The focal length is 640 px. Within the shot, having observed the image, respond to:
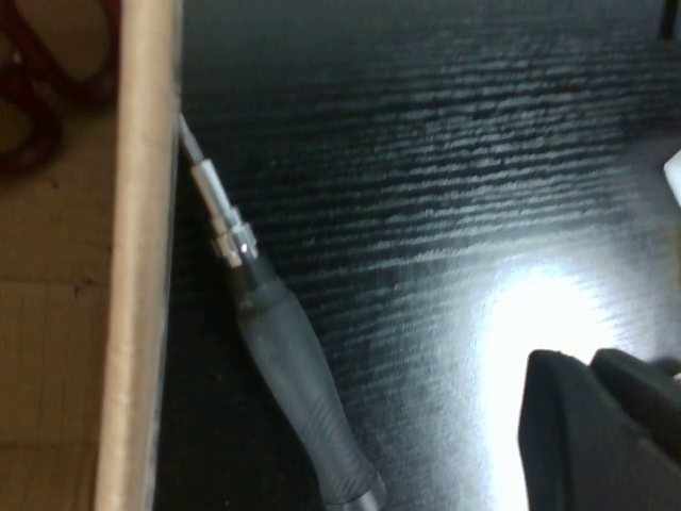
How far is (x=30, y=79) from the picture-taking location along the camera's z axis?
0.190 m

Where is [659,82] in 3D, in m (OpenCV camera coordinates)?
(0.127, -0.074, 0.257)

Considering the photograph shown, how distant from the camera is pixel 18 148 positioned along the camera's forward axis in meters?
0.192

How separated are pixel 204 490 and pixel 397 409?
2.86 inches

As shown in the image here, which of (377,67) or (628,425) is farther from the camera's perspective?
(377,67)

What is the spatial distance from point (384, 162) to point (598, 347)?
116 mm

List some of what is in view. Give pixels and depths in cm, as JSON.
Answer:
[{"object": "red scissors", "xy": [28, 95], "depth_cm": 19.0}, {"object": "screwdriver", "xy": [270, 329], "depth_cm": 20.5}]

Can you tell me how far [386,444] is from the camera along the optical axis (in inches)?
9.31

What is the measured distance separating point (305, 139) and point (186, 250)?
0.055 m

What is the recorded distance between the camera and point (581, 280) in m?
0.254

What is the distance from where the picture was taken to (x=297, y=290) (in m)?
0.221

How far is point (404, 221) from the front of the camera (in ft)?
0.758

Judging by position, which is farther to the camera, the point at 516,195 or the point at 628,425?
the point at 516,195

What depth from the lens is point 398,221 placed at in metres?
0.230

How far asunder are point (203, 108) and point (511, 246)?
122 mm

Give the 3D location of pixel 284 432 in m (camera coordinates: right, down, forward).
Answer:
(-0.018, 0.057, 0.225)

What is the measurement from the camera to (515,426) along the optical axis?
0.825 ft

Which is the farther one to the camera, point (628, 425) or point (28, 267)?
point (28, 267)
